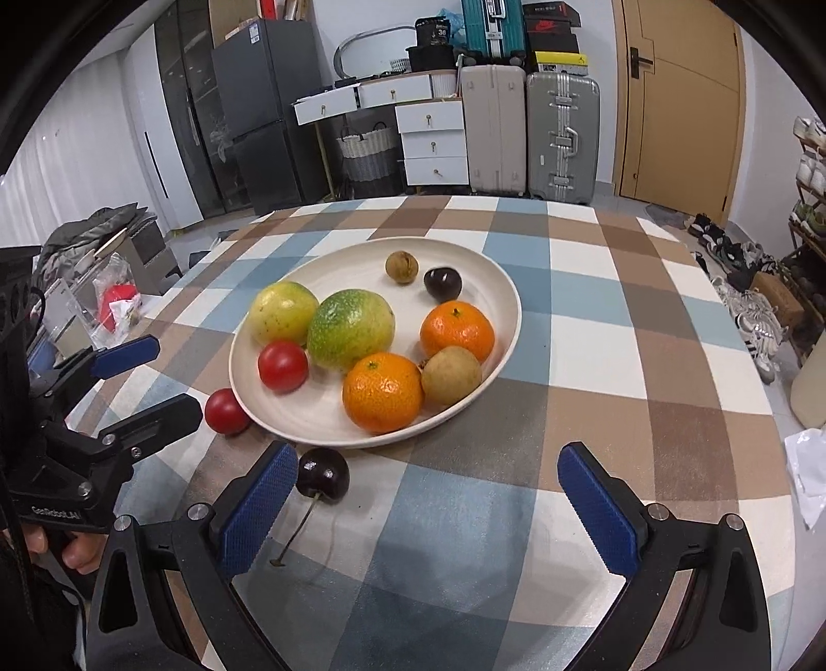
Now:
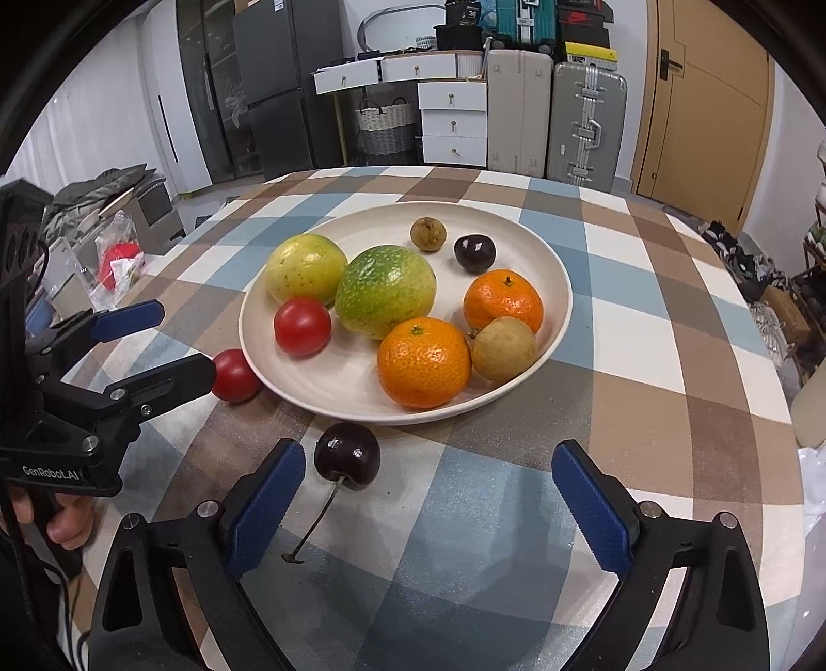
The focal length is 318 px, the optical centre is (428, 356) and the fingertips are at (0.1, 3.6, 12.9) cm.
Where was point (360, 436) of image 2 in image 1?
[331, 458]
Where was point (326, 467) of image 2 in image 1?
[304, 486]
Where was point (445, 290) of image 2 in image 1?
[409, 322]
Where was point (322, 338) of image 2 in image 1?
[301, 375]
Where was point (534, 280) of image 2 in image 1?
[490, 306]
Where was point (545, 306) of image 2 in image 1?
[497, 330]
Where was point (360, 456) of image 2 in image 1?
[331, 476]
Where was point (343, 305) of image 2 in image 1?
[312, 347]
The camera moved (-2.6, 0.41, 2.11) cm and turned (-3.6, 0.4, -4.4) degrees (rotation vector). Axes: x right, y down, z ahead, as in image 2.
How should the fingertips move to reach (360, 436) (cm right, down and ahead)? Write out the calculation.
Match in image 1: (331, 458)
Lens distortion: too large to triangulate
Depth by eye ≈ 13.7 cm
Right of the camera ≈ -3.0 cm
Down from the camera ≈ 3.6 cm
From the fingertips = (right, down, depth) - fingertips = (-3.0, 3.6, 13.7) - (0.1, 3.6, 12.9) = (-3.1, 0.0, 0.8) cm
Would closing now pinch that exact spot? maybe
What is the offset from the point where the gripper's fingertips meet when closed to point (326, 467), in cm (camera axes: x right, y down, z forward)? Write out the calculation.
Match in image 1: (304, 486)
Lens distortion: too large to triangulate
Depth by eye ≈ 13.1 cm
Right of the camera ≈ -4.6 cm
Down from the camera ≈ 5.0 cm
From the fingertips = (right, down, depth) - fingertips = (-4.6, 5.0, 13.1) - (0.1, 3.6, 12.9) = (-4.7, 1.4, 0.2) cm
Would closing now pinch that exact spot? maybe
